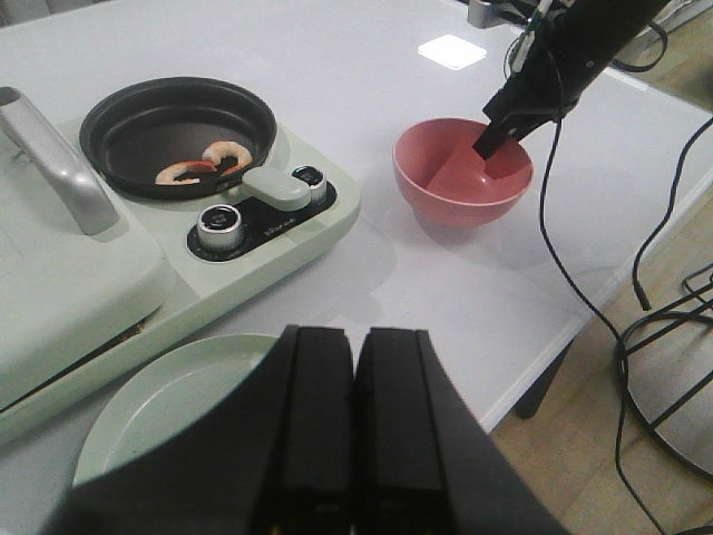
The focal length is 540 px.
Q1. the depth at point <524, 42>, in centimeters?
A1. 45.6 cm

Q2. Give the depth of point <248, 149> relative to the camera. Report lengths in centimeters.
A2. 51.3 cm

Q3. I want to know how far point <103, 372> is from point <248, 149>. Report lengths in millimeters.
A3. 241 mm

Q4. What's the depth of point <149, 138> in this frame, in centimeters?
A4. 51.0 cm

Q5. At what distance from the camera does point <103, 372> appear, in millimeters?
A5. 353 mm

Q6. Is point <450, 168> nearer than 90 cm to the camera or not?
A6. yes

